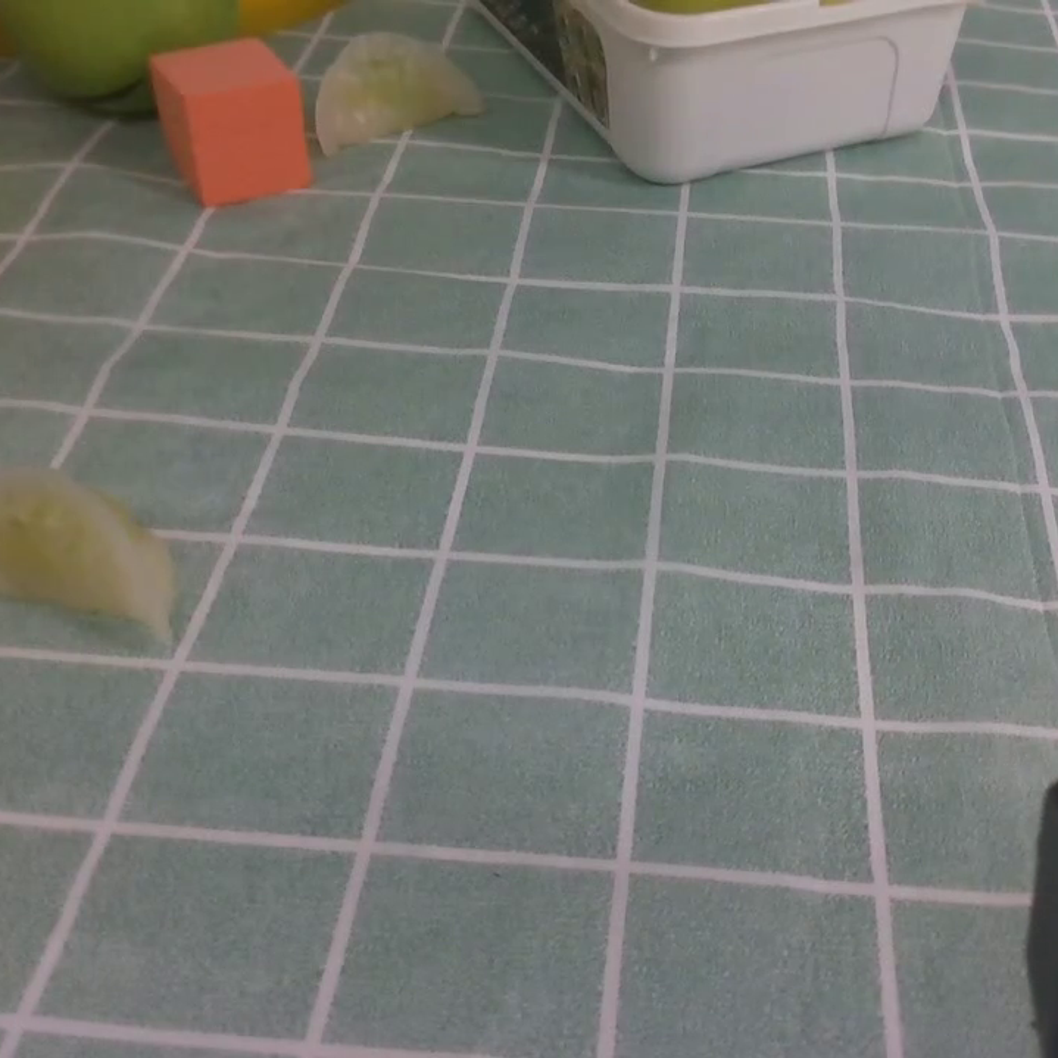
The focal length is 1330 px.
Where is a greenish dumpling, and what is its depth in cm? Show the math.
Pixel: (40, 546)
Endpoints: (34, 603), (60, 471)
Size in pixels = sqrt((60 - 34)**2 + (603 - 471)**2) = 135 px
Real size ~ 3.0 cm
Distance from the camera = focal length * real size / size in pixels = 1330 * 3.0 / 135 = 29.6 cm
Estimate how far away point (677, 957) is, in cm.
24.1
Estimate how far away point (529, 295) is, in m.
0.397
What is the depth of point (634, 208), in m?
0.436
